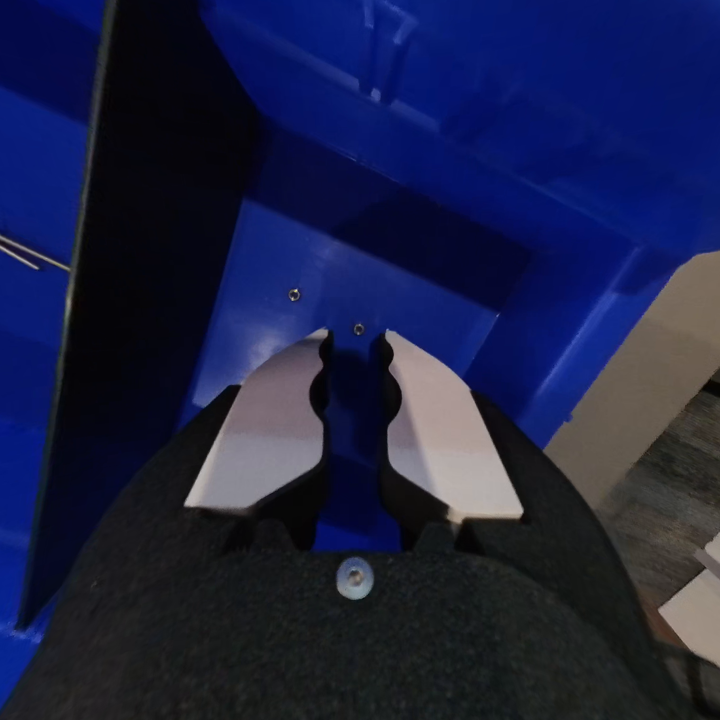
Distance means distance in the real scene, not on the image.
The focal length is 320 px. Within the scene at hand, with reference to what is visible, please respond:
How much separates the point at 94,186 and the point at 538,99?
91 mm

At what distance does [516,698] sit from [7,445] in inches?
8.87

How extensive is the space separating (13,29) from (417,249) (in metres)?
0.168

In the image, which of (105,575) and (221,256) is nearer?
(105,575)

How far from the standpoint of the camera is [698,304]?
150 millimetres

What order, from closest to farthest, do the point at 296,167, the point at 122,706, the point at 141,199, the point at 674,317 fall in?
1. the point at 122,706
2. the point at 141,199
3. the point at 296,167
4. the point at 674,317

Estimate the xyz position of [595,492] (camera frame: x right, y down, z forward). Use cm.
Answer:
(13.7, 7.7, 18.8)

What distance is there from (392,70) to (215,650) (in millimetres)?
109

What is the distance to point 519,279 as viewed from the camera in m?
0.145

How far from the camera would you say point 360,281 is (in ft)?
0.476

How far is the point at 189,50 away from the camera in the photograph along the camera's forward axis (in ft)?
0.250

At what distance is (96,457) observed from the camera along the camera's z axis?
109 mm

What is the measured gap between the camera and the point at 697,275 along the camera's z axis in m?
0.146

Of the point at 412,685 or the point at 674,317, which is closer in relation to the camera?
the point at 412,685

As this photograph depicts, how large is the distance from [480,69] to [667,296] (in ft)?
0.499

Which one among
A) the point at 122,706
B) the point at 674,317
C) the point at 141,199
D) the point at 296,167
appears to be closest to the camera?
the point at 122,706

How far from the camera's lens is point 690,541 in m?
1.183

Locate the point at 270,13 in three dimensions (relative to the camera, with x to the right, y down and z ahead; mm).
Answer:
(-19, -74, 67)

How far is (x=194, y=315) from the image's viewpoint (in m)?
0.135

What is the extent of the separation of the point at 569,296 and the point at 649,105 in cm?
6.9

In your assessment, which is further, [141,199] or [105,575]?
[141,199]

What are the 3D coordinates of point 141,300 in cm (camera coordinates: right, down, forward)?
(-6.7, -1.9, 9.6)

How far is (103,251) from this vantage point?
7.5cm
